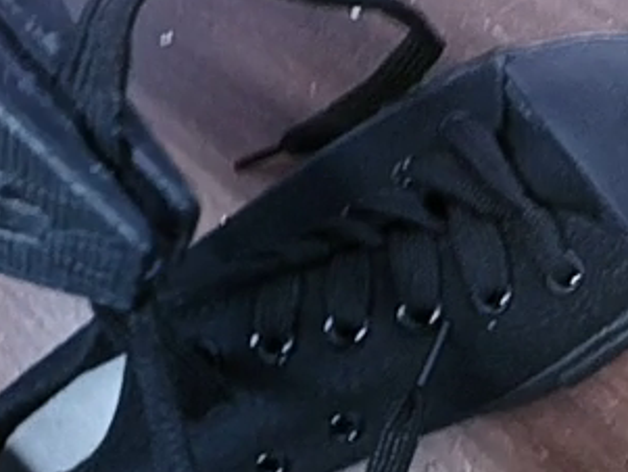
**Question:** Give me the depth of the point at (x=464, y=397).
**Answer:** The depth is 0.16 m.

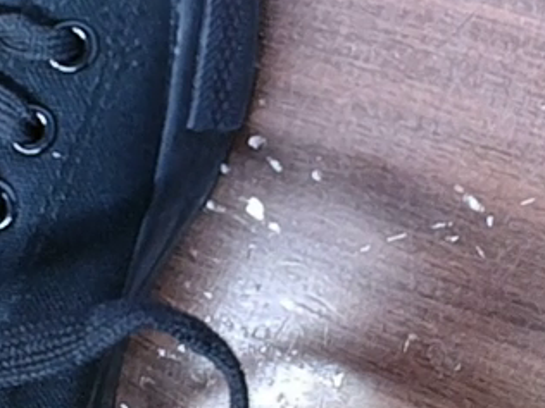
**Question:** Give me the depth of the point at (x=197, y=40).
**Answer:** The depth is 0.11 m.

